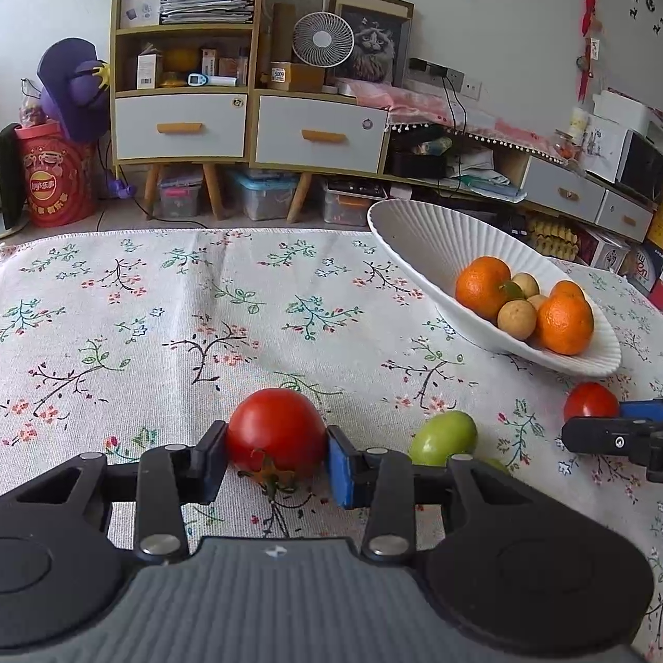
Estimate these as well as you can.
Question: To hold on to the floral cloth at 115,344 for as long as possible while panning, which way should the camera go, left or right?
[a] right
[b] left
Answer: b

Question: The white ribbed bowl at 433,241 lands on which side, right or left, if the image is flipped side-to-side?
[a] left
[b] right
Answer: a

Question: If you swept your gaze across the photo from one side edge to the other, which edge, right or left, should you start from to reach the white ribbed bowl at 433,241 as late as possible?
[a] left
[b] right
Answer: a

